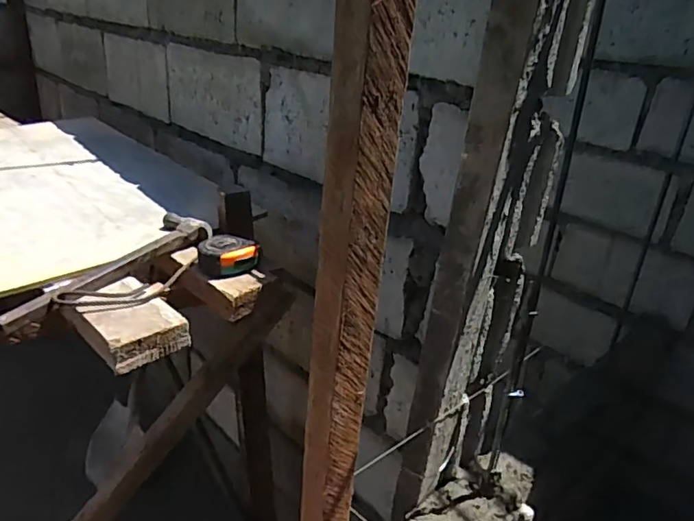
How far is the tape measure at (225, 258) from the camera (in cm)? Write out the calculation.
Edges: (198, 255), (260, 255)
True span ~ 10.0 cm
Span in pixels = 260 - 198 = 62 px
Focal length ~ 520 px
Depth = focal length * true span / span in pixels = 520 * 10.0 / 62 = 83.9 cm
